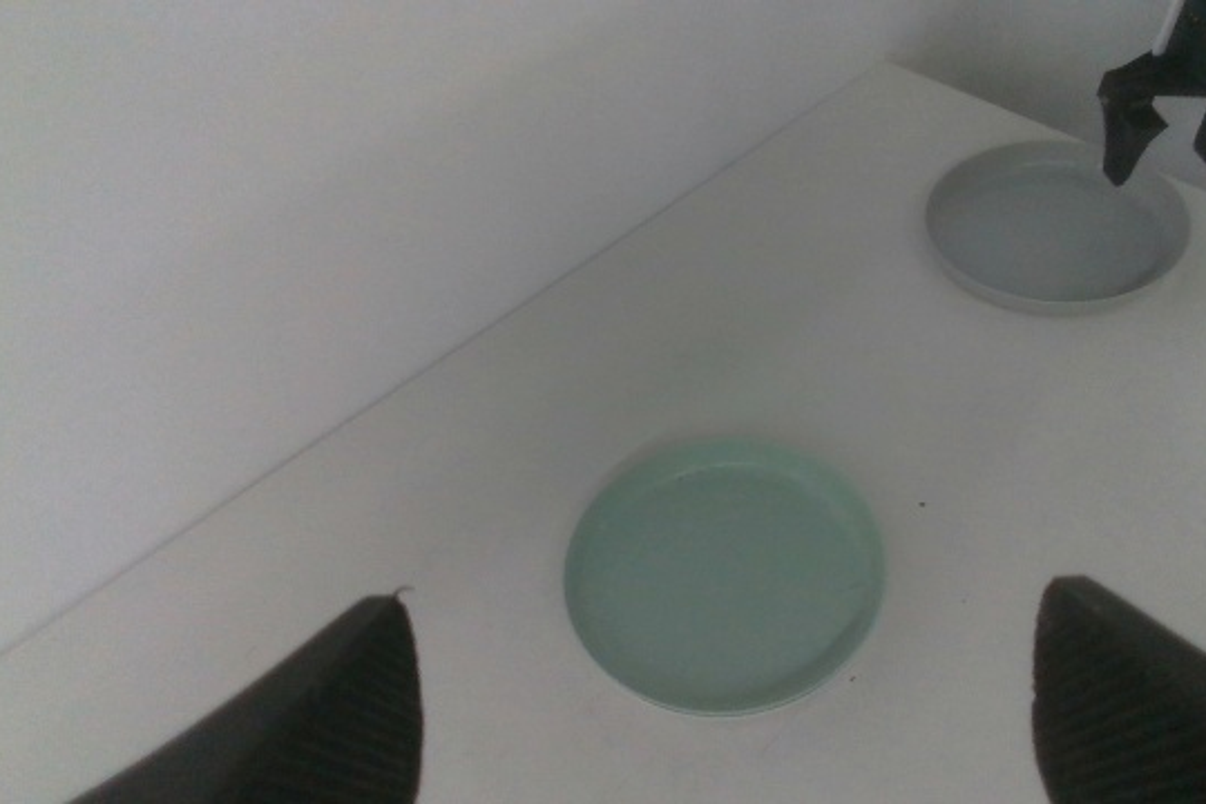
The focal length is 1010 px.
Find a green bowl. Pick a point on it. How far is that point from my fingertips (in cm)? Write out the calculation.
Where the fingertips would meet: pixel (725, 666), depth ~ 11.9 cm
Green bowl: pixel (726, 572), depth ~ 60.1 cm
Forward = object depth - fingertip depth = 60.1 - 11.9 = 48.2 cm
Right of the fingertips ~ 1.7 cm
Down from the fingertips ~ 7.0 cm
Total distance = sqrt(forward**2 + right**2 + down**2) = sqrt(48.2**2 + 1.7**2 + 7.0**2) = 48.7 cm
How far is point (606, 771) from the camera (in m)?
0.54
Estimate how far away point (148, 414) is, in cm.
61.5
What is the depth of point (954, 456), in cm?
63.5
